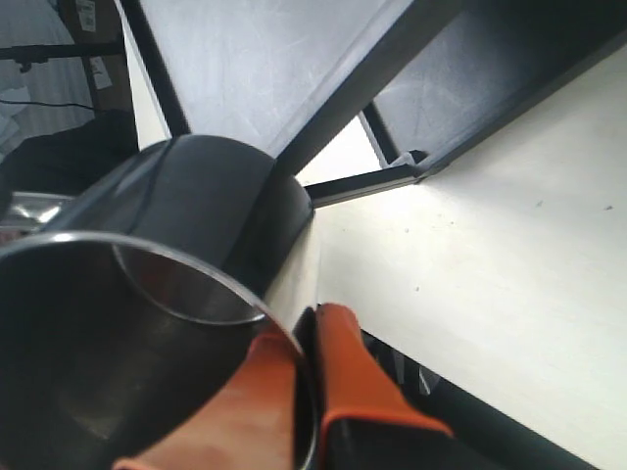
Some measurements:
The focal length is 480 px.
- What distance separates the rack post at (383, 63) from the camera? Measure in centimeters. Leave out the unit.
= 15.2
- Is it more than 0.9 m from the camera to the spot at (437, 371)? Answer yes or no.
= no
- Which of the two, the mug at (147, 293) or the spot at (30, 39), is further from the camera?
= spot at (30, 39)
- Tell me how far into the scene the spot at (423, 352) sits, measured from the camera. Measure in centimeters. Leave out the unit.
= 42.8
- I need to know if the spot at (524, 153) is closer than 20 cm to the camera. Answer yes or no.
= no
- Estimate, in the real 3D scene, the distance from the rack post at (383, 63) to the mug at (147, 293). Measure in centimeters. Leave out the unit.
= 10.7
